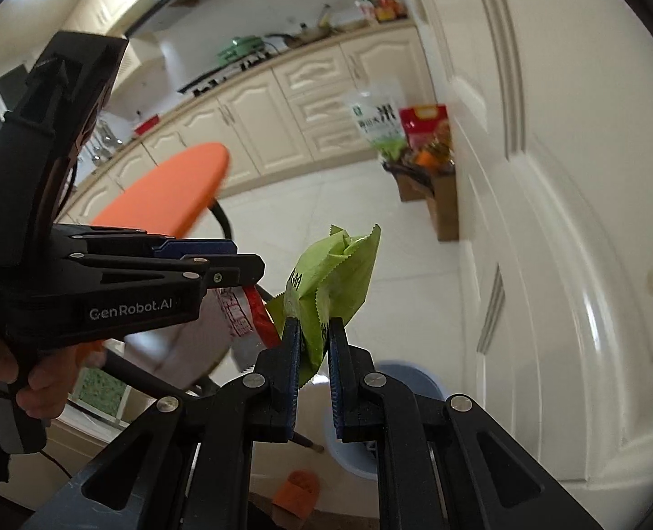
distance from camera to the bin at pixel 421,383 - 20 in
more distant of the crumpled green snack wrapper at pixel 336,277 / the point at 375,158 - the point at 375,158
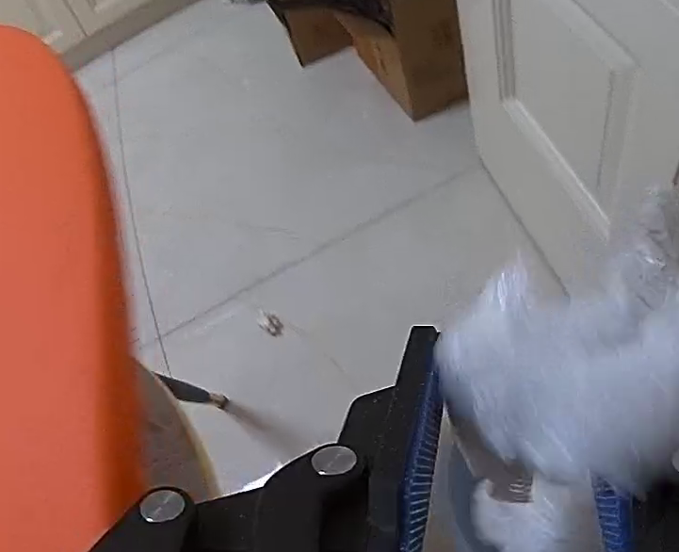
distance from camera to the point at 255,157 - 49 in
more distant of the point at 470,145 / the point at 528,80 - the point at 470,145
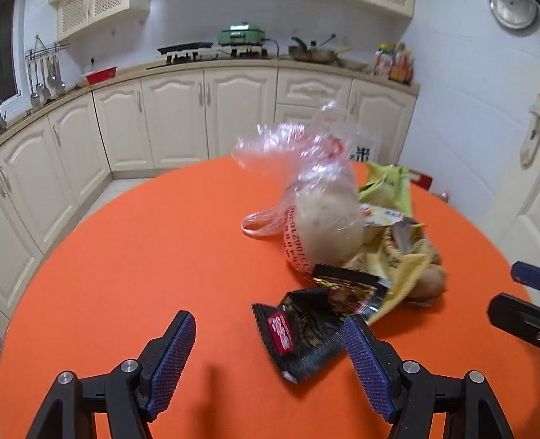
distance from camera to the point at 78,153 - 46 in
